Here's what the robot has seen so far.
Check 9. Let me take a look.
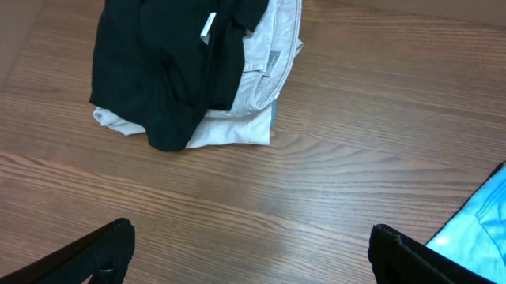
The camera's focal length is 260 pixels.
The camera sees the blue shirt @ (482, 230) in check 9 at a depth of 0.35 m.
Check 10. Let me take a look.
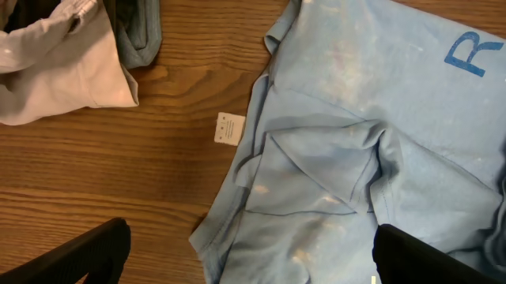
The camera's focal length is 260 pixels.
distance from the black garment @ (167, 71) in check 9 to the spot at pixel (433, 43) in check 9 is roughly 0.42 m
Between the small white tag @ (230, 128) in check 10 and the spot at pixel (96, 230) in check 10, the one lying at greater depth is the small white tag @ (230, 128) in check 10.
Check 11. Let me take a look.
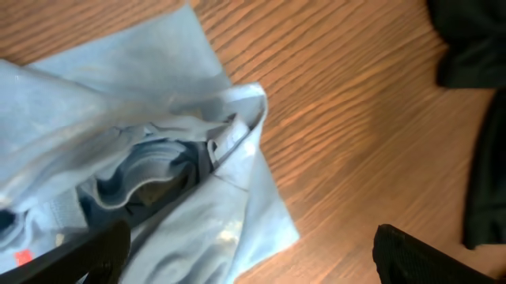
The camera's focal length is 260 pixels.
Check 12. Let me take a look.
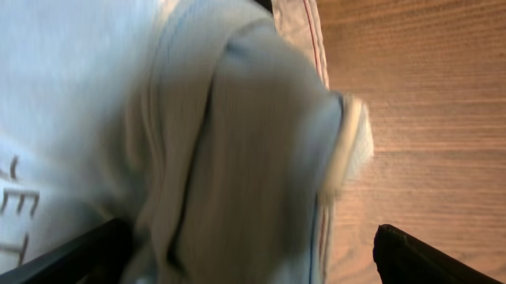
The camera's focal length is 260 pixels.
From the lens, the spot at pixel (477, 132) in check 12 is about 0.22 m away.
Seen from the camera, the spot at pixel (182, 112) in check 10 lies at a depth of 0.23 m.
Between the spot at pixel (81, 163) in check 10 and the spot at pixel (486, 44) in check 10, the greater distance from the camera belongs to the spot at pixel (81, 163) in check 10.
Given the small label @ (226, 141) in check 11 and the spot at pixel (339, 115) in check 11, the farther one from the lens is the spot at pixel (339, 115) in check 11.
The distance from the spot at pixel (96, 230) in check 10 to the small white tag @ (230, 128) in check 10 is 0.15 m.
